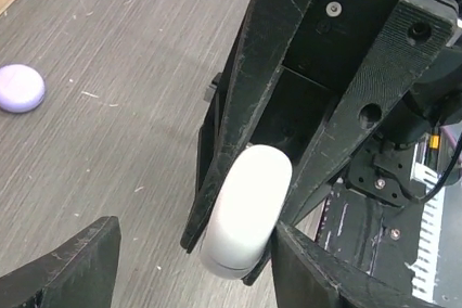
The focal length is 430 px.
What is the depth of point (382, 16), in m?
0.158
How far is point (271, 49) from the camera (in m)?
0.160
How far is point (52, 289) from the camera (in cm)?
8.4
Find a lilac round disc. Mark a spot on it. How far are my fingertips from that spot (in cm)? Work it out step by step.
Where the fingertips would meet: at (192, 226), depth ≈ 14.9 cm
Lilac round disc: at (16, 84), depth ≈ 39.3 cm
Forward = object depth - fingertip depth = 39.3 - 14.9 = 24.4 cm
Right of the fingertips ≈ -16.7 cm
Down from the fingertips ≈ -10.5 cm
Total distance = √(forward² + right² + down²) = √(24.4² + (-16.7)² + (-10.5)²) = 31.4 cm
